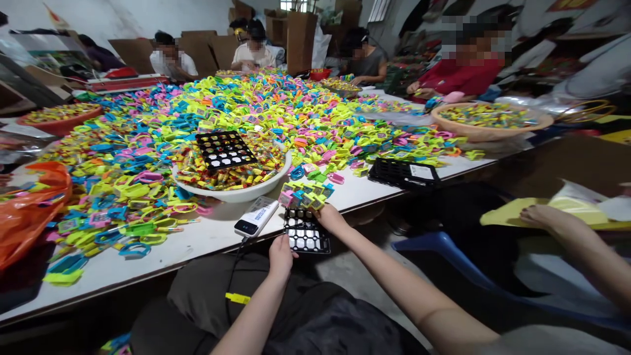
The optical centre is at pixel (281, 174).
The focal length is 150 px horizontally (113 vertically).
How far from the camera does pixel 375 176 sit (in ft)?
1.86

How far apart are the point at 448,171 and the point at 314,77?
1966 millimetres

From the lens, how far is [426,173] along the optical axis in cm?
51.1

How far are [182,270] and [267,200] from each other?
0.906ft

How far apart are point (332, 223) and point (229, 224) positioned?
289 millimetres

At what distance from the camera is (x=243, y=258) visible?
1.346 ft

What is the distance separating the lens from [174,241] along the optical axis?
16.25 inches

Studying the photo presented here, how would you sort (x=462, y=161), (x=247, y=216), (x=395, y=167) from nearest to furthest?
(x=247, y=216), (x=395, y=167), (x=462, y=161)

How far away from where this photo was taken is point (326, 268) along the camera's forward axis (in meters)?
0.83

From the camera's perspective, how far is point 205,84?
87.2 cm

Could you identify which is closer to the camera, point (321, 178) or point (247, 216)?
point (247, 216)

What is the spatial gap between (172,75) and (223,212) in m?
2.38

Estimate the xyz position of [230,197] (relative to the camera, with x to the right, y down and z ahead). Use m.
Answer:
(-0.157, 0.092, 0.472)

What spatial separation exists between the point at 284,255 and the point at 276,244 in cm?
3.9

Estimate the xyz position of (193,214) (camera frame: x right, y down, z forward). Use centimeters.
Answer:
(-26.8, 16.0, 46.6)

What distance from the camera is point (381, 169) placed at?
0.54 m

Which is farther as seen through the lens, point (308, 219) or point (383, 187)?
point (383, 187)

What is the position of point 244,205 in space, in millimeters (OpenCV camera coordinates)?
(-118, 129, 487)

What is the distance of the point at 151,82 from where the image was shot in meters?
1.01

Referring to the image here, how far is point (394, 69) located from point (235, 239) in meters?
3.89

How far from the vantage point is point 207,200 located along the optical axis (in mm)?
479

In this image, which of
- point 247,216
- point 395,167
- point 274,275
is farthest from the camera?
point 395,167

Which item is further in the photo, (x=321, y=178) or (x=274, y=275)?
(x=321, y=178)
